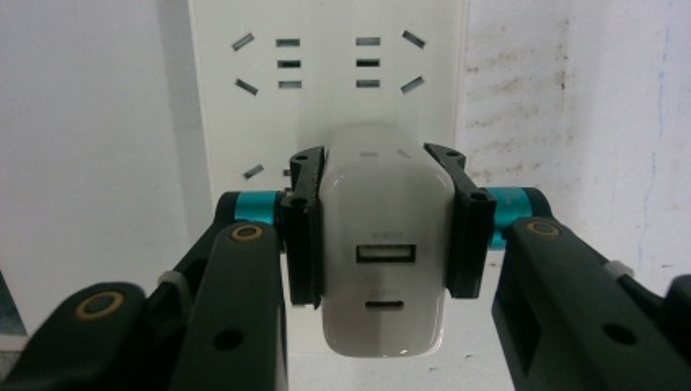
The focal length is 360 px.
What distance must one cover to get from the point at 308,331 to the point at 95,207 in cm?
11.3

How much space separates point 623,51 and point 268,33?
0.439 ft

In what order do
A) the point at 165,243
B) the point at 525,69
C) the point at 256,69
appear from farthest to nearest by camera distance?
1. the point at 165,243
2. the point at 525,69
3. the point at 256,69

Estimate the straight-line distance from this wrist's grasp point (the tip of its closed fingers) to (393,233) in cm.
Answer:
2.5

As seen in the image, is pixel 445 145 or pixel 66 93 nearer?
pixel 445 145

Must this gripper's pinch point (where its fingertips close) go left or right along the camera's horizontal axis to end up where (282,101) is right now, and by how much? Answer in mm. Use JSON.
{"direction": "left", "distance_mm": 29}

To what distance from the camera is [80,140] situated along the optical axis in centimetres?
15.1

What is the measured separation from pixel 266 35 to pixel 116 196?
104 mm

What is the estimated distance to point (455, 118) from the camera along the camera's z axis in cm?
11.5

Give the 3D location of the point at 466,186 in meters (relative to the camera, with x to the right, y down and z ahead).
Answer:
(0.030, -0.002, 0.089)

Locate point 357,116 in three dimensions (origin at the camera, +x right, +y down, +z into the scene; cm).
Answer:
(0.4, -2.6, 11.6)

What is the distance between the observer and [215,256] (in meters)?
0.069

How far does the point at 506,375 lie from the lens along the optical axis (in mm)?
177

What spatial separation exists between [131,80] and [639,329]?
0.173m

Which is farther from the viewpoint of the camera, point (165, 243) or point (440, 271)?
point (165, 243)

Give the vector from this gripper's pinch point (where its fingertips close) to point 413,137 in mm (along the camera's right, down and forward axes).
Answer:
(13, -25, 3)

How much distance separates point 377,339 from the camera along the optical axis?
97 millimetres

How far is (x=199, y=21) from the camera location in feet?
0.361

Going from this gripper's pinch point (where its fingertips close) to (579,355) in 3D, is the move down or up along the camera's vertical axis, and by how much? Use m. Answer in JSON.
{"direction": "down", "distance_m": 0.016}

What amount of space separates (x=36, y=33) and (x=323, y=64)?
12.0cm

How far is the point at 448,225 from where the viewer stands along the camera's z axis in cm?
8.8

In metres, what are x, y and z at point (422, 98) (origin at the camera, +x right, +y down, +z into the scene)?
(0.025, -0.031, 0.114)

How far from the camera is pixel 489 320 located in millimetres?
169

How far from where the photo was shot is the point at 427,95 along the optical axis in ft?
0.372

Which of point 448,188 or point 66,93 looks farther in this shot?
point 66,93

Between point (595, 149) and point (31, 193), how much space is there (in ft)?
0.804

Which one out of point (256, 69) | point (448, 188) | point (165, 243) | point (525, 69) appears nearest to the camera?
point (448, 188)
